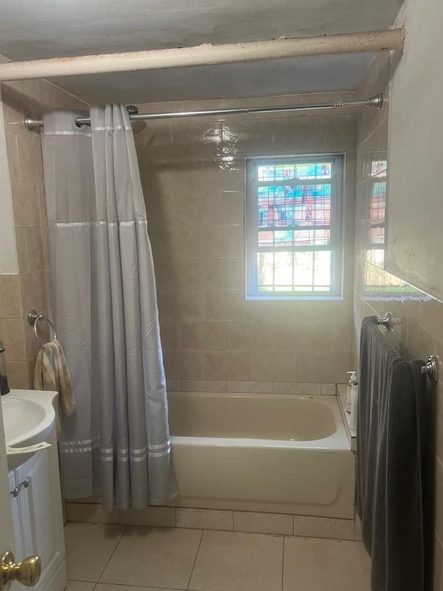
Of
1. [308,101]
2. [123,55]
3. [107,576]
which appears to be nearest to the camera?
[123,55]

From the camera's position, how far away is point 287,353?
295 centimetres

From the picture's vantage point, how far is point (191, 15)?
1.69 metres

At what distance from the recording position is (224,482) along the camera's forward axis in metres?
2.34

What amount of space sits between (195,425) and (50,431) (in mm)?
1481

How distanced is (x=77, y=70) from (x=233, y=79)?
967mm

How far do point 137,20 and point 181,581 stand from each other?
237 cm

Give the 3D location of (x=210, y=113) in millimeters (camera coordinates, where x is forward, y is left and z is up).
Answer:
(2155, 54, 858)

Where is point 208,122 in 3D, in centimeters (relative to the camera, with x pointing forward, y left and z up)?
(282, 8, 106)

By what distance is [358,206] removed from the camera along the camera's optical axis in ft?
8.70

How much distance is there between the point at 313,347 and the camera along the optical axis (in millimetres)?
2920

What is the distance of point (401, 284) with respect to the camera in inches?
63.6

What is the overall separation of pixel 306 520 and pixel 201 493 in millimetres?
553

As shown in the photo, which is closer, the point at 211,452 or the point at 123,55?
the point at 123,55

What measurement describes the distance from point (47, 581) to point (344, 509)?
1417 millimetres

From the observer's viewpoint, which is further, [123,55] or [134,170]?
[134,170]

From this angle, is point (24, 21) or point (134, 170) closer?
point (24, 21)

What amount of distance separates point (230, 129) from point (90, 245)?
3.86ft

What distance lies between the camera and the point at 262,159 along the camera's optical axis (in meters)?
2.85

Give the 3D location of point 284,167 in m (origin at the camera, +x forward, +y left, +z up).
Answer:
(2.88, -0.39, 0.80)

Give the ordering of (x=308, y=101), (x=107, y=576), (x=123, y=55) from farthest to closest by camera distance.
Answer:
(x=308, y=101) → (x=107, y=576) → (x=123, y=55)

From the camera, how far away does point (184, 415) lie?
3040 millimetres

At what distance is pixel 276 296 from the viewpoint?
297cm
